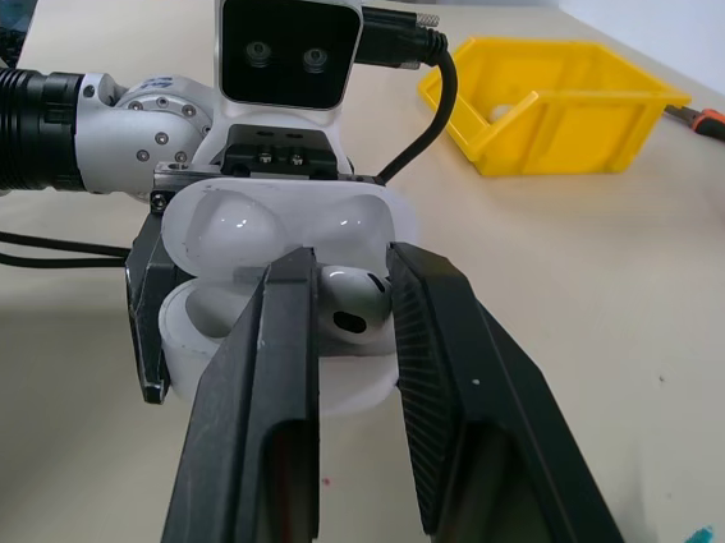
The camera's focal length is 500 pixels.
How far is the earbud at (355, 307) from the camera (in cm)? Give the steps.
True size ~ 1.5 cm
Endpoints: (355, 268), (355, 343)
Size in pixels = 343 - 268 = 75 px
Depth = focal length * true size / size in pixels = 500 * 1.5 / 75 = 10.0 cm
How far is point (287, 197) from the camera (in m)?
0.108
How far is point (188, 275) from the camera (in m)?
0.115
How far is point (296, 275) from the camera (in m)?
0.082
